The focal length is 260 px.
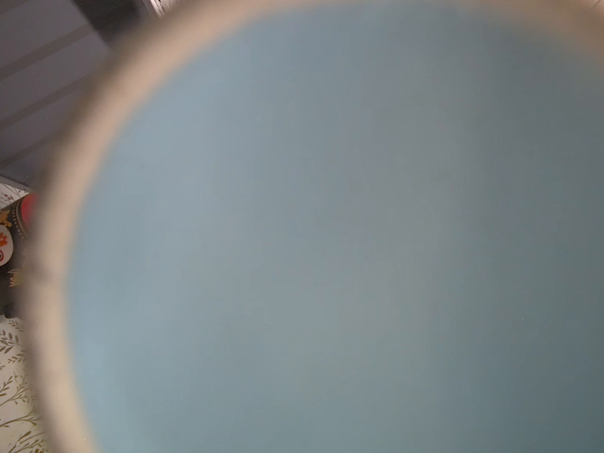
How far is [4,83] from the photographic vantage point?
0.343m

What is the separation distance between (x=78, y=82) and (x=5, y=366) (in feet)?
1.244

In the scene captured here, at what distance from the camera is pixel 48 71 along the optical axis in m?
0.361

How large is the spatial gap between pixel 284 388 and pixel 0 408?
0.391 metres

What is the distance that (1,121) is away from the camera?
37.6 centimetres

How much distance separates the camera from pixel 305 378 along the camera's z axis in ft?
0.270

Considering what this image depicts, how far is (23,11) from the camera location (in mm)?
301

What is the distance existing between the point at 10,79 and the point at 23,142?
0.377ft

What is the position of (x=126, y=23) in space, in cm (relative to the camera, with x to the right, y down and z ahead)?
(-25.8, -27.8, 37.3)

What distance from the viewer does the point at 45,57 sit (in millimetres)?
348

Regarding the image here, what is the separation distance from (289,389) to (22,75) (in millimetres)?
532

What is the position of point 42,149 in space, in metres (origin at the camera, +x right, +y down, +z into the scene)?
(-0.465, -0.129, 0.446)

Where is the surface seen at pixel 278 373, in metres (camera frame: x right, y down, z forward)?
(-0.008, 0.043, 0.082)

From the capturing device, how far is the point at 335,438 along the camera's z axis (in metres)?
0.083

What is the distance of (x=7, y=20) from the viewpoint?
0.984 ft

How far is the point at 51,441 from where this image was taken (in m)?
0.085
